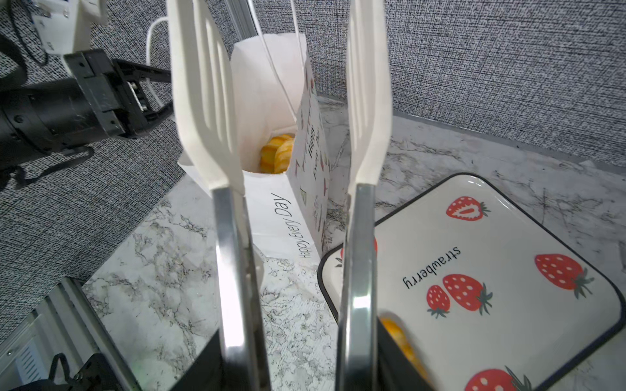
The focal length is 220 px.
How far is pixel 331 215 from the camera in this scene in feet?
1.467

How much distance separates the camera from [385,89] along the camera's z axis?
67 millimetres

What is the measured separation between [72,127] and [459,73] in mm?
610

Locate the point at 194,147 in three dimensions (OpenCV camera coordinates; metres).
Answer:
(-0.033, -0.012, 0.067)

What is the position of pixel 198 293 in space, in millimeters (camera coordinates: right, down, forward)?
(-202, 191, 422)

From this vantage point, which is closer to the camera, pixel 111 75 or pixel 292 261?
pixel 111 75

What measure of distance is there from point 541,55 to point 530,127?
13.3 centimetres

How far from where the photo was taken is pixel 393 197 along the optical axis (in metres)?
0.441

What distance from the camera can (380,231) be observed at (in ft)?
1.318

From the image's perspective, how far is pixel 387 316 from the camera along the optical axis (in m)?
0.340

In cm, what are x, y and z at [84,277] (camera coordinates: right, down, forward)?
(-54.1, 20.9, 54.1)

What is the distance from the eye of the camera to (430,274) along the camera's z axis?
1.171 ft

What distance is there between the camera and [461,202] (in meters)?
0.404

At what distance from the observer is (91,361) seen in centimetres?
39.0

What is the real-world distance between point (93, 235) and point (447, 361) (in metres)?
0.748

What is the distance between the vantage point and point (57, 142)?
19.9 centimetres

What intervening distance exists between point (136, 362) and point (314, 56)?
2.400 ft

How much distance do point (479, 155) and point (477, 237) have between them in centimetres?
17.5

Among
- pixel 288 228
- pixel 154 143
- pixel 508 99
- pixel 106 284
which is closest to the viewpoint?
pixel 288 228

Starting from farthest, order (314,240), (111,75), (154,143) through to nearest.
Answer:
(154,143) → (314,240) → (111,75)

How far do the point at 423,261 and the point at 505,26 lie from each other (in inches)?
15.47

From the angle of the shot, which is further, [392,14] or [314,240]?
[392,14]

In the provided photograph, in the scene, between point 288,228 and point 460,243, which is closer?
point 288,228
